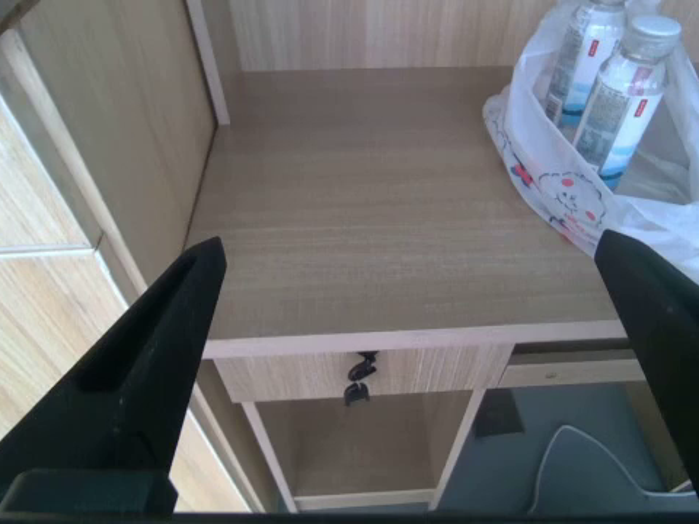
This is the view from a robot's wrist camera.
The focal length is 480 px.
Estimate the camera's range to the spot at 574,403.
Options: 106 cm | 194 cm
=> 106 cm
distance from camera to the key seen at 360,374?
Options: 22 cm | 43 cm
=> 43 cm
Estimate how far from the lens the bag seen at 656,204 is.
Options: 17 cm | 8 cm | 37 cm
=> 37 cm
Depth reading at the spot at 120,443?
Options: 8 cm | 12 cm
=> 8 cm
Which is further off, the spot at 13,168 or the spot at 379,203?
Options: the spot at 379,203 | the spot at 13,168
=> the spot at 379,203
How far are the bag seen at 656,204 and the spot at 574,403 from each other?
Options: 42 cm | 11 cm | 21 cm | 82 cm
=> 82 cm
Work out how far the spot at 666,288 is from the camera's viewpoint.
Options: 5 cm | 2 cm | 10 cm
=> 10 cm
